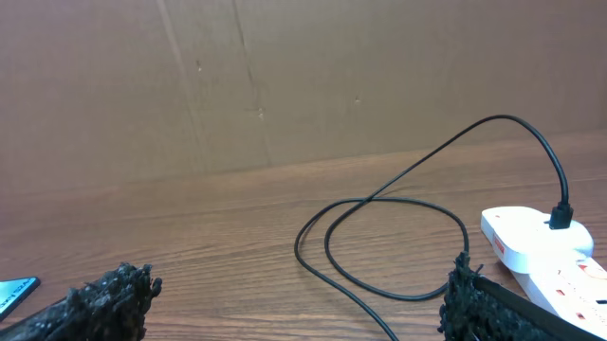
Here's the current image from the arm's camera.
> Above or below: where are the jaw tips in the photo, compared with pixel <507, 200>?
The jaw tips appear below pixel <507, 200> in the photo.
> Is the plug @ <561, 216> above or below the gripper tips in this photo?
In the photo, the plug @ <561, 216> is above the gripper tips.
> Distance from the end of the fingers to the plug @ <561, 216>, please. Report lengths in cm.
Around 28.7 cm, I'd say.
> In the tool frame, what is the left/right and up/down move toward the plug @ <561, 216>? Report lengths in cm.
Move 22.8 cm right and 7.7 cm down.
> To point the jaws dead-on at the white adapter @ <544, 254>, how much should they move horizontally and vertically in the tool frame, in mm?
It's 211 mm right and 106 mm down.
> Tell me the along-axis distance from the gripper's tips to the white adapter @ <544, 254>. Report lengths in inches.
Roughly 5.5 in ahead of the tips.
